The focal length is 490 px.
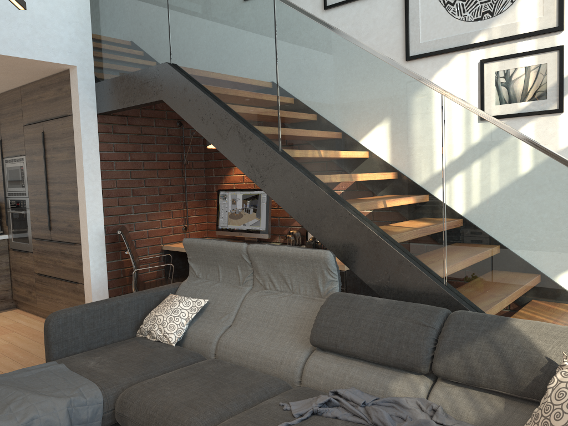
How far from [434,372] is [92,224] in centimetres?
332

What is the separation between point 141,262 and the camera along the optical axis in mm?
4744

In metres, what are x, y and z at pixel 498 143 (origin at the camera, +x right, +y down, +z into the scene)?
(0.97, -0.31, 2.22)

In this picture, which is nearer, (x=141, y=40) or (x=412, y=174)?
(x=412, y=174)

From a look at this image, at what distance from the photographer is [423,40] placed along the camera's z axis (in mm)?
3586

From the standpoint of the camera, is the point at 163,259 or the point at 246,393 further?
the point at 163,259

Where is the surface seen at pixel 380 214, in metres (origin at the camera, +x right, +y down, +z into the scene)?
(0.52, 0.01, 2.64)

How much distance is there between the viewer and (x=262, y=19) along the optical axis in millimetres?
3076

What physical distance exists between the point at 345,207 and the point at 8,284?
4.50 meters

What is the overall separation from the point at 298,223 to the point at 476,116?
2.43m

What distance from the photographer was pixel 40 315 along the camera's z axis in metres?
5.20

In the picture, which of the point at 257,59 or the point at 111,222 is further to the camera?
the point at 111,222

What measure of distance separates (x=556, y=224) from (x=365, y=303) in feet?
3.03

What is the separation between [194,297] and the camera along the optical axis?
3297 mm

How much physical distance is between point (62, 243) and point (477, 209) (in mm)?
3815

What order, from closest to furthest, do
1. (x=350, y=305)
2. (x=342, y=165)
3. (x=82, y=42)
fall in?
(x=350, y=305), (x=342, y=165), (x=82, y=42)

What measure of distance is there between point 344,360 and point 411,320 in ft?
1.29

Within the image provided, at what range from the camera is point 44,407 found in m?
2.15

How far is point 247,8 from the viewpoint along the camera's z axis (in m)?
3.15

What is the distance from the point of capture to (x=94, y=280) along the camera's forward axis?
4.38 meters

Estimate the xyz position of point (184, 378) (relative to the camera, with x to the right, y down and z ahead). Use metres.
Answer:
(-0.49, 0.82, 2.44)

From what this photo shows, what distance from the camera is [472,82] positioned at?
3.40 metres

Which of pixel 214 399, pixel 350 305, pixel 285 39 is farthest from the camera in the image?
pixel 285 39
